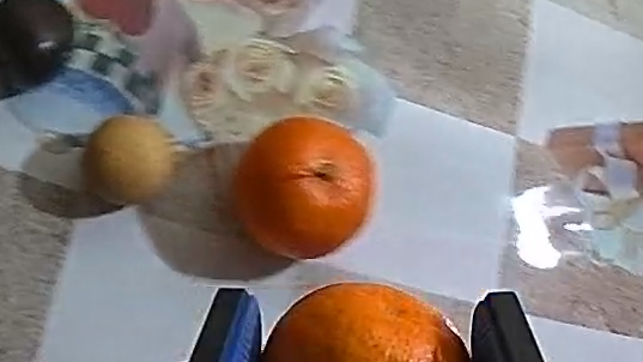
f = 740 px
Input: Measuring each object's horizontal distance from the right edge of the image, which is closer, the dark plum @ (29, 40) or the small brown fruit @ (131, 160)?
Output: the small brown fruit
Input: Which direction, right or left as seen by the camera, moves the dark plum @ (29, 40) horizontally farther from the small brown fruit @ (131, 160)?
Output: left
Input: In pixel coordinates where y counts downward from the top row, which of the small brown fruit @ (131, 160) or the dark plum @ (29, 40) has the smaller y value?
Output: the dark plum
